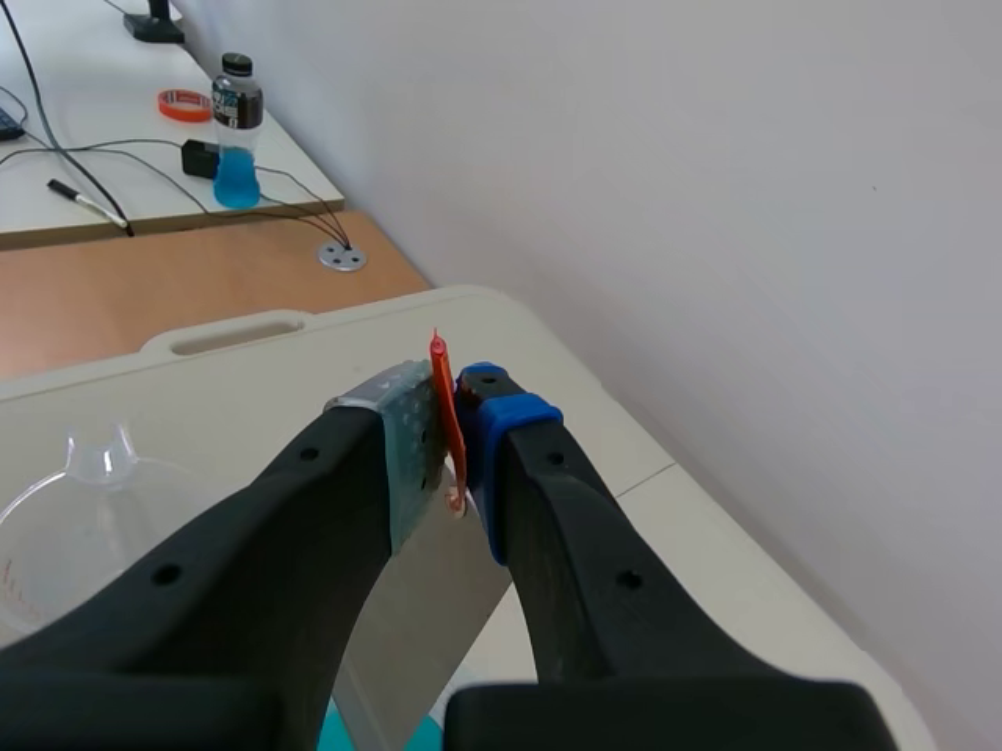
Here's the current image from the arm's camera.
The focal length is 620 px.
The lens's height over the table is 36.2 centimeters.
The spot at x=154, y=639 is 30.0 centimeters above the table.
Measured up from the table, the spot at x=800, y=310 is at 11.2 centimeters.
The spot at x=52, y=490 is 7.7 centimeters above the table.
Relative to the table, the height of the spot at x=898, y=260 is 19.5 centimeters.
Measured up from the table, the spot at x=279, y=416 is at 0.0 centimeters.
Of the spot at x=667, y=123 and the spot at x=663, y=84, the spot at x=663, y=84 is higher.
